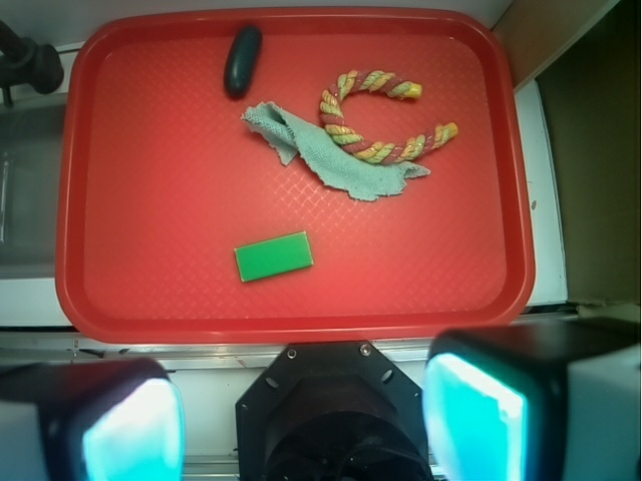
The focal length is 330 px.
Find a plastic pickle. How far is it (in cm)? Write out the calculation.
Location: (242, 59)
Opposite edges: (228, 57), (256, 65)
Size in pixels = √((256 - 228)² + (65 - 57)²) = 29 px
True size ≈ 2.4 cm
Depth = focal length · true size / size in pixels = 330 · 2.4 / 29 = 27.3 cm
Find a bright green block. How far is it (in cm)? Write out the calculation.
Location: (272, 258)
Opposite edges: (237, 266), (310, 248)
Size in pixels = √((310 - 237)² + (266 - 248)²) = 75 px
True size ≈ 6.1 cm
Depth = focal length · true size / size in pixels = 330 · 6.1 / 75 = 26.8 cm
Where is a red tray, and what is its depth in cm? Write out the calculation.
Location: (161, 220)
Opposite edges: (61, 177), (524, 173)
Size in pixels = √((524 - 61)² + (177 - 173)²) = 463 px
True size ≈ 38.8 cm
Depth = focal length · true size / size in pixels = 330 · 38.8 / 463 = 27.7 cm
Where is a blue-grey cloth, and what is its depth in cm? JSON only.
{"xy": [331, 150], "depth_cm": 26.3}
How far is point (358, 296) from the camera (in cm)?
27.3
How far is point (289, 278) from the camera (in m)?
0.273
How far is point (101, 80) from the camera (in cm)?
28.3
